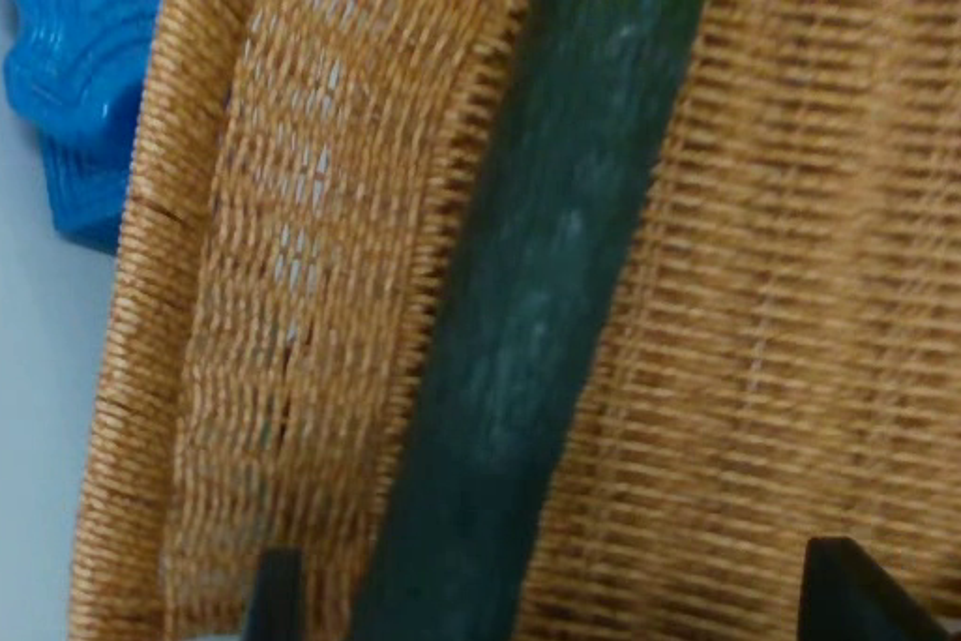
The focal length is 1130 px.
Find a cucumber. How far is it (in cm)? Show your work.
Pixel: (600, 64)
Opposite edges: (434, 328), (587, 374)
Apparent span = sqrt((587 - 434)^2 + (374 - 328)^2) = 160 px
Actual span: about 3.5 cm
Depth = focal length * actual span / apparent span = 1130 * 3.5 / 160 = 24.7 cm
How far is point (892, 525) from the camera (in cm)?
25.7
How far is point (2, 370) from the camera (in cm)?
45.2
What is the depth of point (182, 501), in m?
0.28
